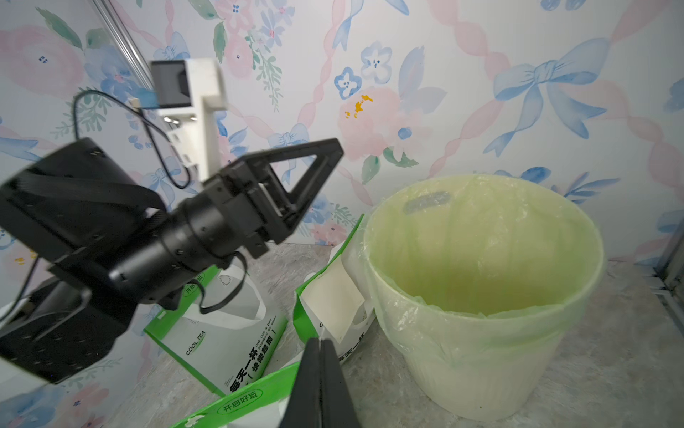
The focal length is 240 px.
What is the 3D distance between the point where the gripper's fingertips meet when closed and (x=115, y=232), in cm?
17.3

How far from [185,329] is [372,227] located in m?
0.380

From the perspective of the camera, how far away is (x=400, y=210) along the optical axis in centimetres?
43.1

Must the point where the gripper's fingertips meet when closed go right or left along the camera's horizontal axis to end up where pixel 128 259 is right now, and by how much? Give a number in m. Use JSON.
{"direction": "left", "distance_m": 0.153}

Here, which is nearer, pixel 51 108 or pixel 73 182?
pixel 73 182

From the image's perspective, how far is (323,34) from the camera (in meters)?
0.507

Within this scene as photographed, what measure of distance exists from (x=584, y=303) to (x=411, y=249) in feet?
0.812

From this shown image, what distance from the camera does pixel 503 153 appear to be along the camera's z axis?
1.662ft

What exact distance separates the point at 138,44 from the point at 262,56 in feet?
1.342

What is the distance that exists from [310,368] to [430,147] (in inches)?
22.49

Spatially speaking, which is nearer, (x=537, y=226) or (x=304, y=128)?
(x=537, y=226)

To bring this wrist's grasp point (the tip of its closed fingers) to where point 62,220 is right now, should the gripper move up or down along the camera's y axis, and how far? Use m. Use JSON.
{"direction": "up", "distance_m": 0.047}

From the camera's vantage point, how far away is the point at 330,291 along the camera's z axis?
40.4 cm

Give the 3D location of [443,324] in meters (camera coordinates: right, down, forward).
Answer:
(0.111, 0.098, 0.227)

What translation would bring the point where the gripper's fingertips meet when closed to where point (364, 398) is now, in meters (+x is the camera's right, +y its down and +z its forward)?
(0.072, 0.284, 0.371)

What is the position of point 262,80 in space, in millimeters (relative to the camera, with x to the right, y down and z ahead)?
(-166, -319, 611)

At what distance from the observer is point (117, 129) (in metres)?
0.676

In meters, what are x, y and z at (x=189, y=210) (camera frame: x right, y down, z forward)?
(-0.108, -0.003, 0.188)

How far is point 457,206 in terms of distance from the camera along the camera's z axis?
41.8 cm

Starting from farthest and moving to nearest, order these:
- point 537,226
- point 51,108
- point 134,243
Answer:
point 51,108
point 537,226
point 134,243

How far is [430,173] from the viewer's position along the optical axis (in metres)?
0.588

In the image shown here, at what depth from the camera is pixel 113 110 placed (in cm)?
66.7

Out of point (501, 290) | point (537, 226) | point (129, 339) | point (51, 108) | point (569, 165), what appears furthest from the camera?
point (129, 339)

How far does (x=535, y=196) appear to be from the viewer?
33.4cm

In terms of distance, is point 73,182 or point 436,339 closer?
point 73,182

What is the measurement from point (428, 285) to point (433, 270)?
0.107ft

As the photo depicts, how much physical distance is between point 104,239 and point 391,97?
0.532 meters
